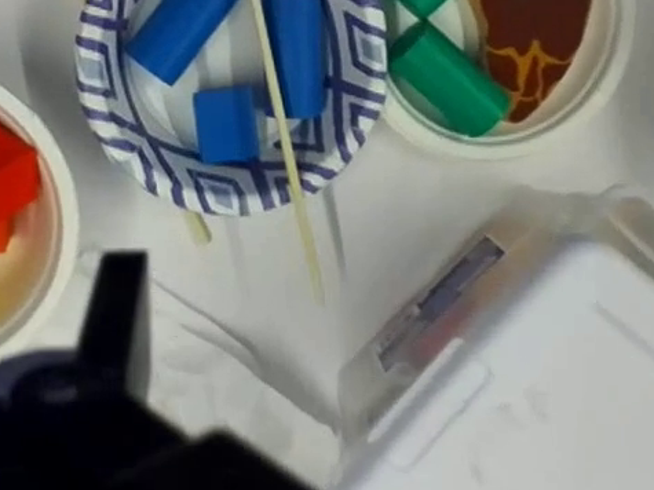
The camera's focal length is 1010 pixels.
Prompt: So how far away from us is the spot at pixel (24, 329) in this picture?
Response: approx. 45.2 centimeters

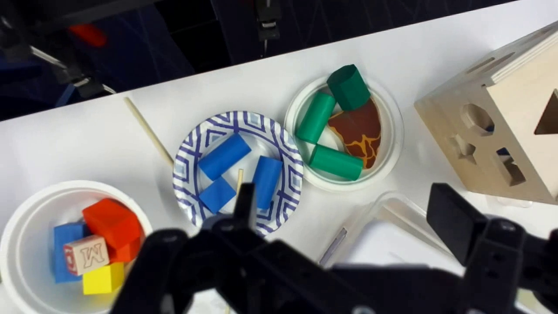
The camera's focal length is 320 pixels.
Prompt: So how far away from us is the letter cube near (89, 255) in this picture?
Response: approx. 32.1 centimeters

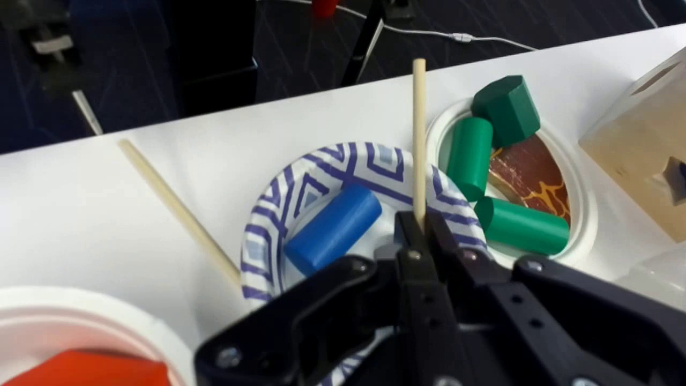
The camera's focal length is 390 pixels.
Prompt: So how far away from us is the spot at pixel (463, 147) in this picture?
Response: approx. 28.5 centimeters

